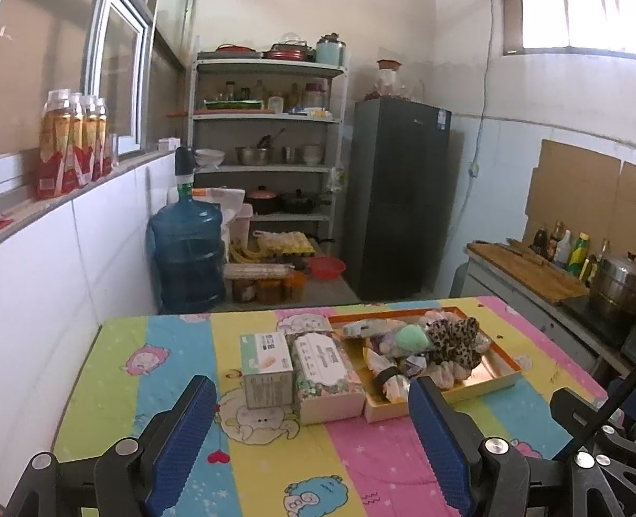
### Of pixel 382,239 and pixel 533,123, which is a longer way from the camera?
Pixel 382,239 is deeper.

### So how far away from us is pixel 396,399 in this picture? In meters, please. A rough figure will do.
It's 0.4 metres away.

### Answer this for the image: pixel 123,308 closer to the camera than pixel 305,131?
yes

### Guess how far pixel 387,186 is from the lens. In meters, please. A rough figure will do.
Depth: 2.1 metres.

